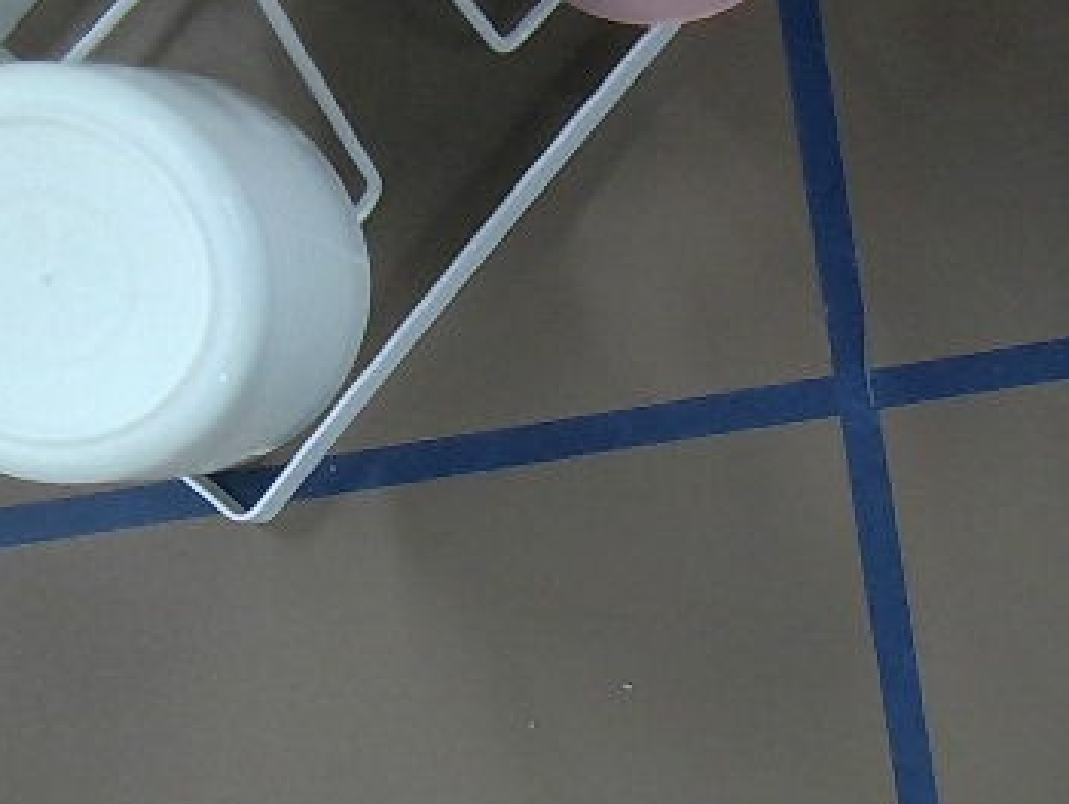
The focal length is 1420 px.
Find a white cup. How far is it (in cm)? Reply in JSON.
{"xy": [102, 261], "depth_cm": 19.3}
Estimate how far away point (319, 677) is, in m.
0.358
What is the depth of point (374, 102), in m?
0.350
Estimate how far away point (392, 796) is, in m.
0.359
